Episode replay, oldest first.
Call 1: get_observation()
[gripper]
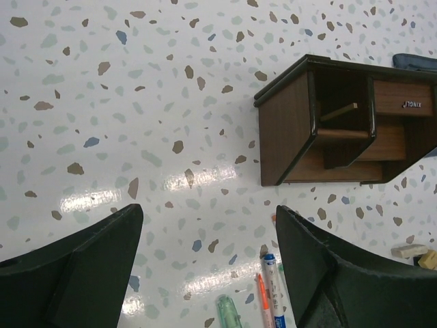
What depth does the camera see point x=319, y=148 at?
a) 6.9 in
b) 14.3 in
b

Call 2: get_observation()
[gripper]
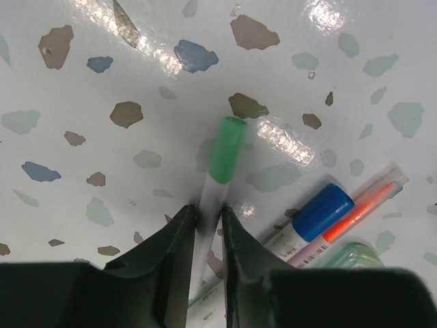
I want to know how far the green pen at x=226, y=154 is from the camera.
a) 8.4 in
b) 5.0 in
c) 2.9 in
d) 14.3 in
b

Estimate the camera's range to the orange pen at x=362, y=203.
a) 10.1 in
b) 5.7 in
b

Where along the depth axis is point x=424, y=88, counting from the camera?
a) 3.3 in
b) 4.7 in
b

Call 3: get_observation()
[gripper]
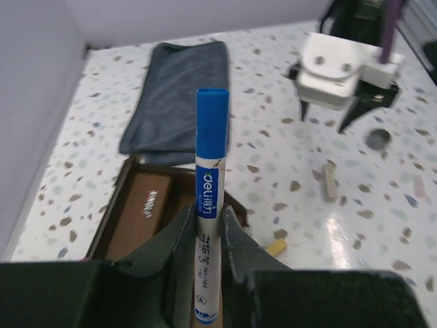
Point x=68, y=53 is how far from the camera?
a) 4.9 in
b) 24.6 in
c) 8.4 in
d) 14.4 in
b

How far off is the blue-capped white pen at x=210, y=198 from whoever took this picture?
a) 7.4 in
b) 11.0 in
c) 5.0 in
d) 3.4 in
c

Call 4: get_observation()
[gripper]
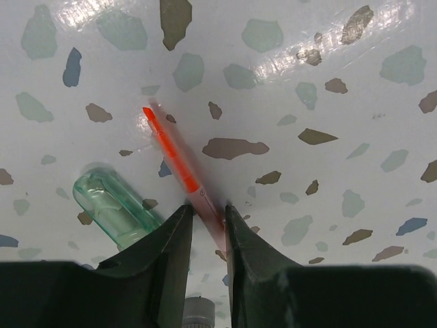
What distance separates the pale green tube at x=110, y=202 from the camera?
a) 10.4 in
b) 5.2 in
b

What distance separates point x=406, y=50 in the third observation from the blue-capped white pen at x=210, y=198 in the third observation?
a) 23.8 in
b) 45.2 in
a

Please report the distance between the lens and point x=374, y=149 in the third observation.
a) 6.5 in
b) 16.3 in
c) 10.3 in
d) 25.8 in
b

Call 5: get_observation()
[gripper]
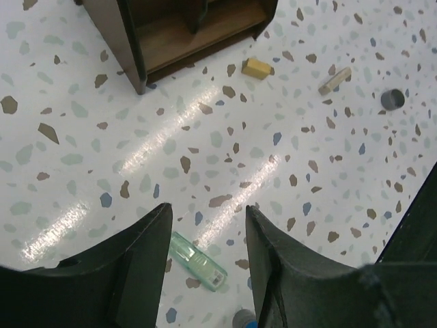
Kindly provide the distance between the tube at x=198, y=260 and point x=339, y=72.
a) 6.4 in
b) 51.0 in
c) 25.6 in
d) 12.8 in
d

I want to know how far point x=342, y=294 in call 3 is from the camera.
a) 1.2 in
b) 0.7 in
a

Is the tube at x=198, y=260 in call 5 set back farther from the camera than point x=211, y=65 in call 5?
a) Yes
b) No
b

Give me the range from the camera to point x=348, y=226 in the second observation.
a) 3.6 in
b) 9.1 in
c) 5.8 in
c

